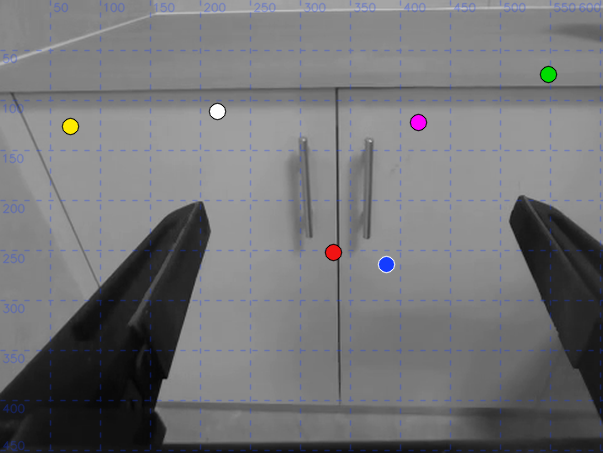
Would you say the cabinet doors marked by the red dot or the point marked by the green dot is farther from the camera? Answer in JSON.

{"estimate": "cabinet doors marked by the red dot"}

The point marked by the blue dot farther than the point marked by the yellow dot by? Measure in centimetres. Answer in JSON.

{"estimate_cm": 8.7}

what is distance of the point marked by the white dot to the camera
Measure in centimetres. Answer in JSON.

{"estimate_cm": 51.6}

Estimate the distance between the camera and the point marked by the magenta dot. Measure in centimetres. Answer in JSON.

{"estimate_cm": 50.0}

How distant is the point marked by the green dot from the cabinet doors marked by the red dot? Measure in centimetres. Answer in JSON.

{"estimate_cm": 36.6}

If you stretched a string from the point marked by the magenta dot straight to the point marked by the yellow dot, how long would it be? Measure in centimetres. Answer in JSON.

{"estimate_cm": 44.6}

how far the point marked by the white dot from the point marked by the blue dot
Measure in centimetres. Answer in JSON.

{"estimate_cm": 33.4}

